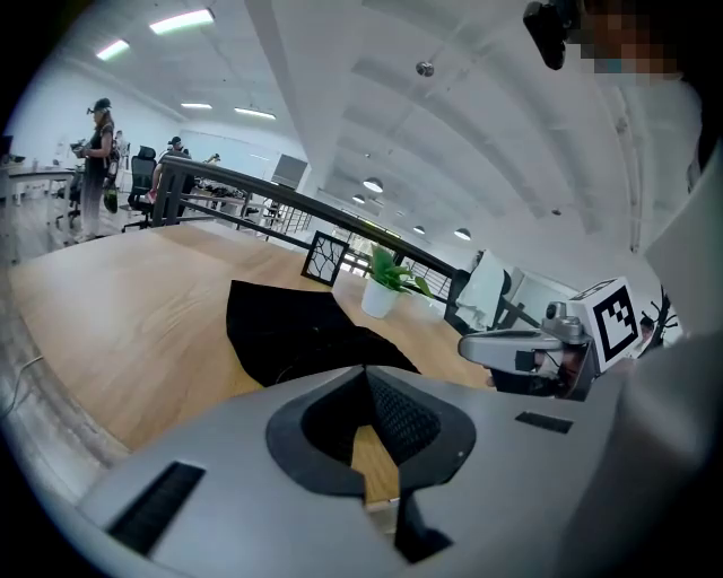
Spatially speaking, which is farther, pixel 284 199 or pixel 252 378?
pixel 284 199

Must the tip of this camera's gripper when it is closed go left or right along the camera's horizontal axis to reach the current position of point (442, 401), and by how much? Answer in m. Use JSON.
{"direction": "right", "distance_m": 0.024}

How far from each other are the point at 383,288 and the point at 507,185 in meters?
4.883

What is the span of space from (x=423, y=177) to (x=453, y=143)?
1579 millimetres

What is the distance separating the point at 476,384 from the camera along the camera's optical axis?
13.29 inches

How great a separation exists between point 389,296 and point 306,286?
231 mm

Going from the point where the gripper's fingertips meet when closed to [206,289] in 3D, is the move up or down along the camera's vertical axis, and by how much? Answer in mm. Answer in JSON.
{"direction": "up", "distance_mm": 44}

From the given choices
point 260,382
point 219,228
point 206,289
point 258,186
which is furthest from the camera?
point 258,186

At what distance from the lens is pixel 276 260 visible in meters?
0.551

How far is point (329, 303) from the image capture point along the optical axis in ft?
1.353

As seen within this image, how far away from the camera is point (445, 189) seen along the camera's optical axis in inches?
170.71

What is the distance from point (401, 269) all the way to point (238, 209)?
244.4cm

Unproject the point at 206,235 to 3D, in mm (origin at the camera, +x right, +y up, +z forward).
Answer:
(-545, 172, 461)

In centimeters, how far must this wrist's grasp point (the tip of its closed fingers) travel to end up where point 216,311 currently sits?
26.7

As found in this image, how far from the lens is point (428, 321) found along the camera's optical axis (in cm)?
65.2

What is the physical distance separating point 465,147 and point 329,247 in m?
4.160

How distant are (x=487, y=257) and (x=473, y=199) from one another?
16.047 feet

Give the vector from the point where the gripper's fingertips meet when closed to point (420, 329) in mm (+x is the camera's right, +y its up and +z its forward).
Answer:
(182, -92, 423)

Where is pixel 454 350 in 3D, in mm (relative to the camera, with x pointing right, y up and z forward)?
(290, -208, 481)

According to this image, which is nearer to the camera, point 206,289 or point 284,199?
point 206,289

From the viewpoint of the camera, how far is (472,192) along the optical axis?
3917 millimetres

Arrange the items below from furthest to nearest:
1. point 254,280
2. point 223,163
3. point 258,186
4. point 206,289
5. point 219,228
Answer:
point 223,163, point 258,186, point 219,228, point 254,280, point 206,289

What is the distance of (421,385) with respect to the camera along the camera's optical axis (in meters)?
0.074

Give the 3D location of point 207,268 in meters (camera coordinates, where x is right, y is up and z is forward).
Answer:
(-0.353, 0.038, 0.309)

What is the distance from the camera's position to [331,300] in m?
0.426

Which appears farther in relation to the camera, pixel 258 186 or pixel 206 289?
pixel 258 186

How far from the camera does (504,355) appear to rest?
128 mm
